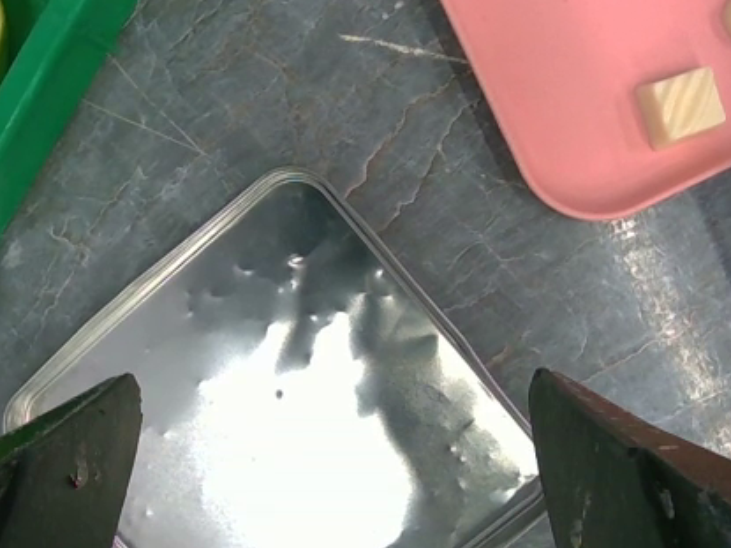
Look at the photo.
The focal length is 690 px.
What's farther from the viewpoint: the surface at 428,540 or the surface at 92,497?
Answer:
The surface at 428,540
What depth does the camera see the surface at 557,59 at?
Answer:
~28 centimeters
Kindly provide the distance between the pink tray at 561,37 and the green crate at 32,157.
Answer:
~22 centimeters
